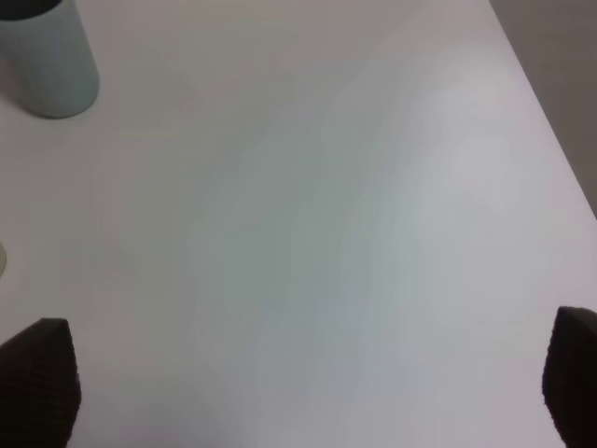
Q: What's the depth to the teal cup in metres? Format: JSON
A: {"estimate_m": 0.414}
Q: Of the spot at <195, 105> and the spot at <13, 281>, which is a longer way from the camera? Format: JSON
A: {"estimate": "spot at <195, 105>"}
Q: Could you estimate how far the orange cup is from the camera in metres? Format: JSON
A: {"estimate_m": null}
